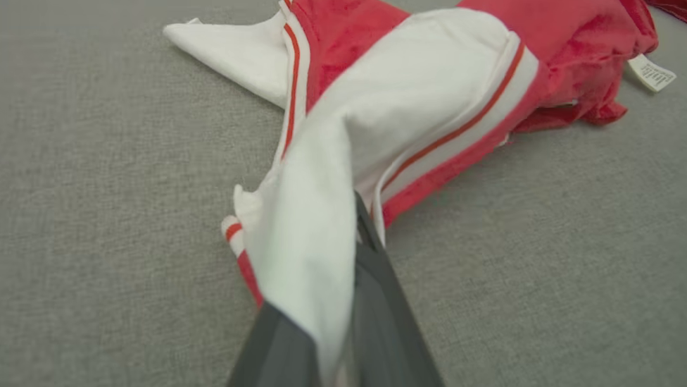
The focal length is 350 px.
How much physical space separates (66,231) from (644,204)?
28.1cm

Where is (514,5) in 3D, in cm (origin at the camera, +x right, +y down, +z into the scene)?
(8.3, -9.1, 16.5)

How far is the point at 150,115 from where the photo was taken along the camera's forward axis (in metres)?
0.178

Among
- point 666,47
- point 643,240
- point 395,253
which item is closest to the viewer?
point 395,253

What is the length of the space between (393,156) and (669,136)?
9.09 inches

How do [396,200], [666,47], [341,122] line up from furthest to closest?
[666,47] → [396,200] → [341,122]

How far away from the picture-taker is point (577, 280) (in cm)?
15.7

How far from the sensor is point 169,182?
0.153m

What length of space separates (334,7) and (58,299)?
201 millimetres

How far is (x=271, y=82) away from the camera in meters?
0.189

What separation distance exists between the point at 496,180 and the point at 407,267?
7.3 centimetres

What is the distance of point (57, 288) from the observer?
4.73 inches

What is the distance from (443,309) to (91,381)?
0.128 m

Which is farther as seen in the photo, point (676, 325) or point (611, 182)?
point (611, 182)

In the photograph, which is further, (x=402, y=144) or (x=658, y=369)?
(x=658, y=369)

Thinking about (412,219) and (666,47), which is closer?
(412,219)

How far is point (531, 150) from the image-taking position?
198 millimetres

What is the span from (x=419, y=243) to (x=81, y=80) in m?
0.213

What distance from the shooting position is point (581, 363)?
14.0cm

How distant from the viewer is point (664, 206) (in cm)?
19.0

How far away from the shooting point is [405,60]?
12.0cm

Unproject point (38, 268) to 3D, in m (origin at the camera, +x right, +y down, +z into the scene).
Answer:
(-0.117, 0.029, 0.123)

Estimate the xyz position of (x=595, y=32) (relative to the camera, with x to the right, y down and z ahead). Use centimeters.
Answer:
(13.4, -8.6, 18.3)
